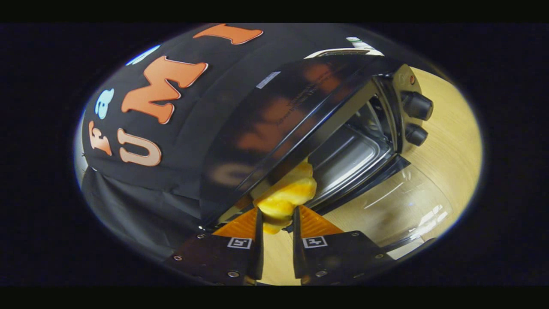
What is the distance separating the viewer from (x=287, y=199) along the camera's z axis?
4.64 inches

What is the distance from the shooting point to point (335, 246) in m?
0.06

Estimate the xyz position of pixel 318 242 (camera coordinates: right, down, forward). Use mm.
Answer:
(24, 55, 67)

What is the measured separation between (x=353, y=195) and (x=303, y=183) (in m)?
0.12

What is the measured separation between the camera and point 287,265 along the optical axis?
239 mm

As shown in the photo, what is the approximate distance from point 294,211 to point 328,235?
0.169 feet

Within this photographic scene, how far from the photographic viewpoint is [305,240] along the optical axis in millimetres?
71

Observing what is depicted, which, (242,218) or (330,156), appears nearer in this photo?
(242,218)

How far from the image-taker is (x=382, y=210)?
16.4 cm

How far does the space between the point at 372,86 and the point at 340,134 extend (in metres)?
0.14

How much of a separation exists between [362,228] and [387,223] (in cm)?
4.6

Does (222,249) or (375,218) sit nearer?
(222,249)

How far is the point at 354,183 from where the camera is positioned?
0.18m

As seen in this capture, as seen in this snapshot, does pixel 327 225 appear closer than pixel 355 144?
Yes

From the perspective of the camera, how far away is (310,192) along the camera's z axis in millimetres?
123

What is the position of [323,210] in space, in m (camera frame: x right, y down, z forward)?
(0.077, 0.095, 0.210)

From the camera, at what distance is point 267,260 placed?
286 mm
